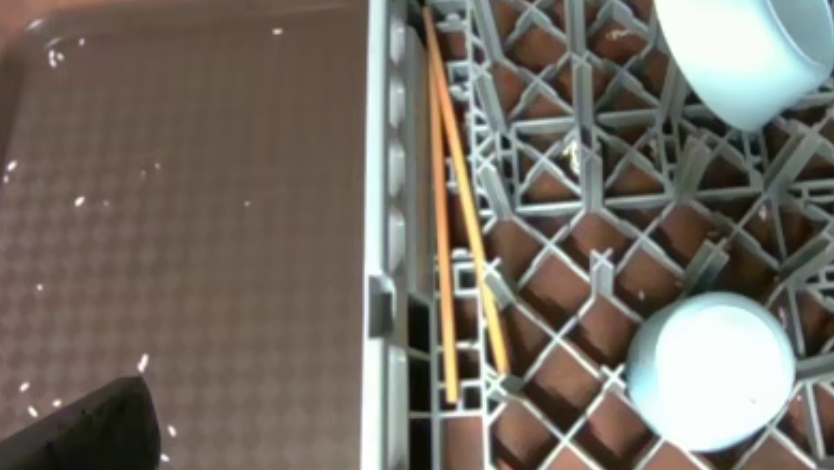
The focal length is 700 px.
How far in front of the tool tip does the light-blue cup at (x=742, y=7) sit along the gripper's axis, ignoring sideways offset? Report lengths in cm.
26.5 cm.
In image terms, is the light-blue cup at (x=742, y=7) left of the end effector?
No.
